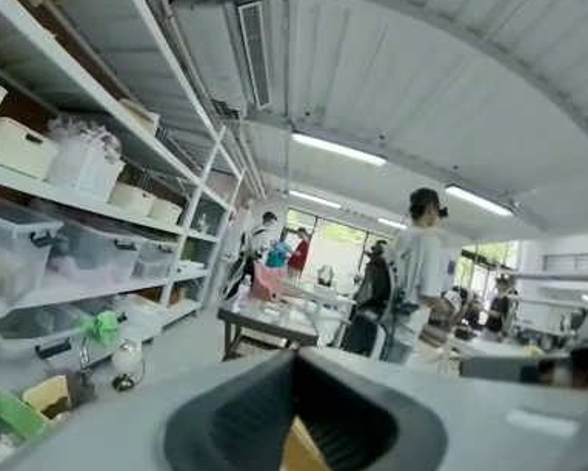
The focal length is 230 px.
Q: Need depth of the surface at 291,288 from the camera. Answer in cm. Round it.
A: Around 249 centimeters.
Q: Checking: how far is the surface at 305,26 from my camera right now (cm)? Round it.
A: I'd say 159 centimeters.
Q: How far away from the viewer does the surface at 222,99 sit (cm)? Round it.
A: The surface at 222,99 sits about 239 centimeters away.
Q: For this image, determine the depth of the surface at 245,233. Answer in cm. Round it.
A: Depth: 362 centimeters.
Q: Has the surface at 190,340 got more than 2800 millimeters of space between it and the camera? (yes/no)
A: no
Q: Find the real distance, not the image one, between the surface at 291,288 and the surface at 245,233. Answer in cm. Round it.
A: roughly 148 centimeters
